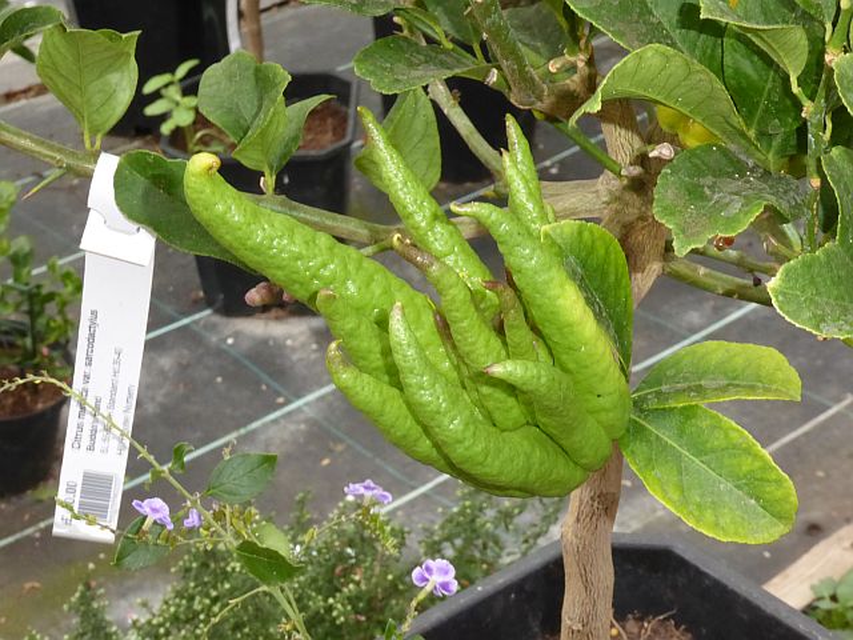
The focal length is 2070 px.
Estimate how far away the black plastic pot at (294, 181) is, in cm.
164.2
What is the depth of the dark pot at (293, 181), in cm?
164.2
